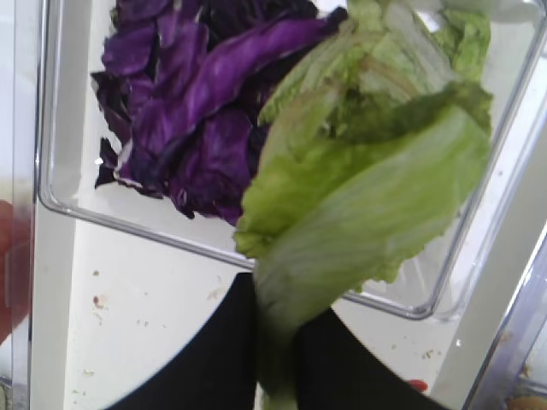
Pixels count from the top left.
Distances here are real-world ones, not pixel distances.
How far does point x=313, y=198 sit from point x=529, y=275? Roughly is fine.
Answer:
Around 0.18m, point to point.
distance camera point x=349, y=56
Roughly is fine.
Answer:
It's about 0.18m away.
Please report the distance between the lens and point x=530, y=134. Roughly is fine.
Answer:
That's 0.20m.
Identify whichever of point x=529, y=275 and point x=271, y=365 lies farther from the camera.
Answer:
My answer is point x=529, y=275.
